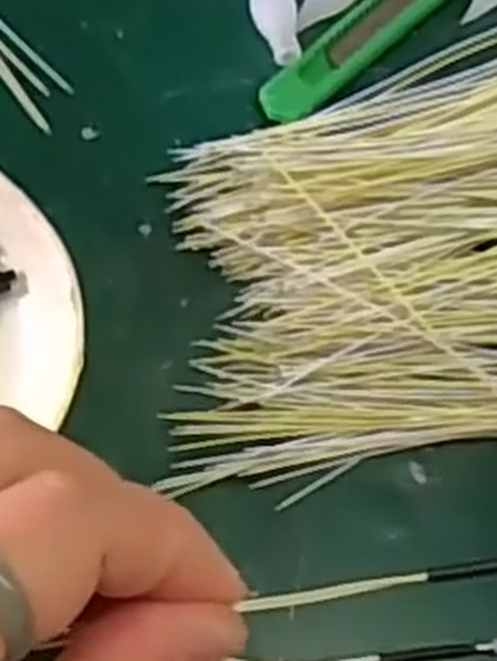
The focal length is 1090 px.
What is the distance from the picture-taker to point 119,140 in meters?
0.27

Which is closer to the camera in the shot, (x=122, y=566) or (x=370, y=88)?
(x=122, y=566)

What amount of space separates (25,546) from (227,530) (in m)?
0.10

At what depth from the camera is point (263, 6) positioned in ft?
0.93

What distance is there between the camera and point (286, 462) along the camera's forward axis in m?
0.23

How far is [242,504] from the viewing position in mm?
233

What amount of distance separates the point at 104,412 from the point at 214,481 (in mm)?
29

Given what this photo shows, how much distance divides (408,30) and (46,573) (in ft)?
0.66

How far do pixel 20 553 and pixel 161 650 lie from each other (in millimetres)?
37

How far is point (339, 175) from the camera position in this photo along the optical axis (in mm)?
249

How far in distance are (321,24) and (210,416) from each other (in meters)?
0.11

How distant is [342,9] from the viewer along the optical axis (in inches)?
11.27

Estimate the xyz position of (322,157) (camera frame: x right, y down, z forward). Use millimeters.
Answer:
(16, -39, 254)

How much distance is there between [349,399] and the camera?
0.24 metres

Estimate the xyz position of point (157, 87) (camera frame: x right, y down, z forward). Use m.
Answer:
(-0.023, -0.061, 0.278)

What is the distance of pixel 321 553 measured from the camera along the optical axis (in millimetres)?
229

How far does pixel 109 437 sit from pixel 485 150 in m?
0.11

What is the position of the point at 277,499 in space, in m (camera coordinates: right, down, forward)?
(0.006, 0.037, 0.234)

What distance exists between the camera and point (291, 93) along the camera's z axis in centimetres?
27.3
